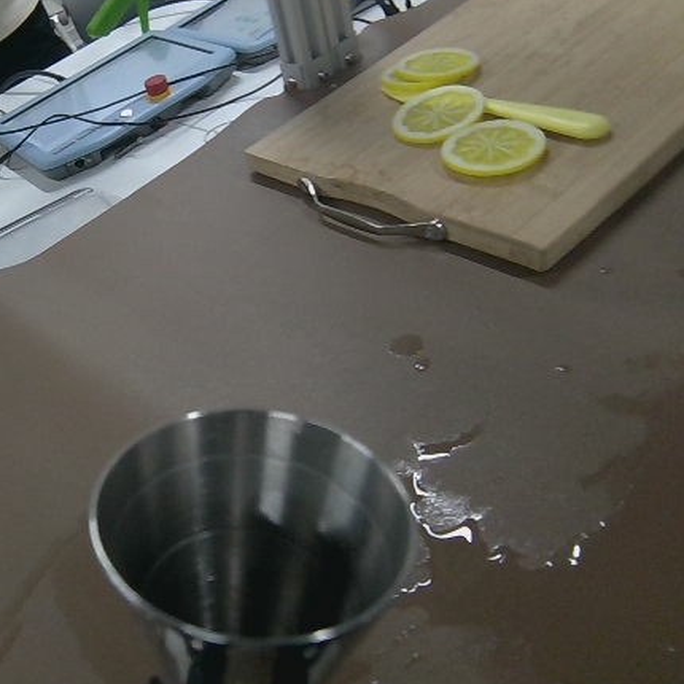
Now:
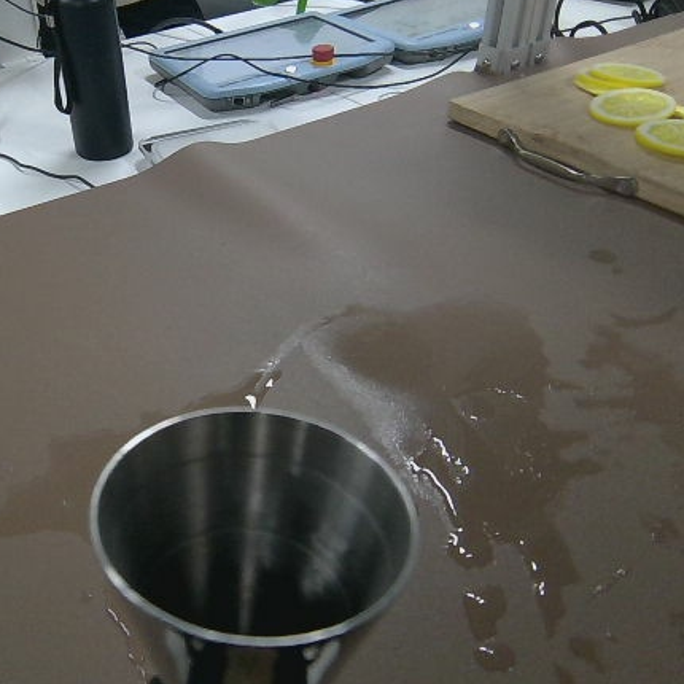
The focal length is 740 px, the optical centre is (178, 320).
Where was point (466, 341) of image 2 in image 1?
hidden
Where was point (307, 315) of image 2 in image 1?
[66, 521]
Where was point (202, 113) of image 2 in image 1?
[46, 185]
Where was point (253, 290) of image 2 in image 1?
[11, 492]
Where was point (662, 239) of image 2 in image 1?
[477, 299]
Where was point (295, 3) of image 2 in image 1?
[138, 21]
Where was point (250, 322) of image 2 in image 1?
[1, 546]
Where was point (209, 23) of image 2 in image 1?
[50, 70]
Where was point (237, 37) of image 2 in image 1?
[79, 81]
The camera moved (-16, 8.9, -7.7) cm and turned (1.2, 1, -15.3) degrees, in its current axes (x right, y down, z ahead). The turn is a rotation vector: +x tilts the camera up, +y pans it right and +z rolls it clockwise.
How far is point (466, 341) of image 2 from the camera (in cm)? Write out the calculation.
Match in image 1: hidden, so can't triangulate
Depth ≈ 40.4 cm
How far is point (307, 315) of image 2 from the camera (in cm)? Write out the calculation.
Match in image 1: (66, 521)
Lens distortion: small
Without the rotation = (66, 521) rotated by (-1.2, -1, 15.3) degrees = (1, 499)
Disparity in x = 1 - 307 = -306 px
Pixels from centre = 1 - 178 = -177 px
Depth = (focal length × move right - pixels from centre × move ahead) / disparity = (740 × (-16) - (-177) × (-7.7)) / (-306) = (-11840 - 1362.9) / (-306) = -13202.9 / (-306) = 43.1 cm
